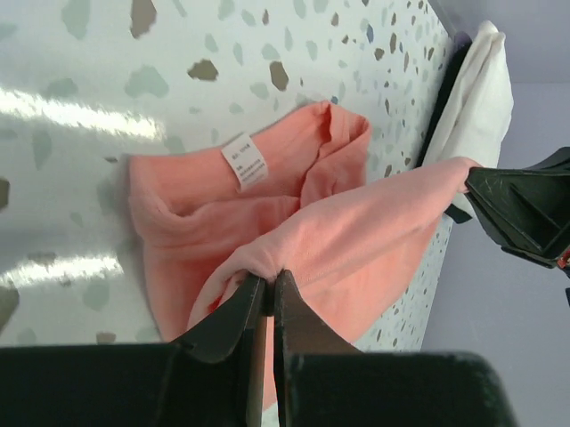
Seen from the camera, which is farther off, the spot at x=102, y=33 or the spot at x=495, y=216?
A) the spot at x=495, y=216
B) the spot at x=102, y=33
A
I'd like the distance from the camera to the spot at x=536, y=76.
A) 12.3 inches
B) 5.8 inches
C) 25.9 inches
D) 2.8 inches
C
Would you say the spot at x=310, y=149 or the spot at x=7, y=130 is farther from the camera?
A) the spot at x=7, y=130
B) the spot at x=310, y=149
B
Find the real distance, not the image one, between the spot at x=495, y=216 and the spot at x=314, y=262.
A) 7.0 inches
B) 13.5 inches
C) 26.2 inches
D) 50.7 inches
A
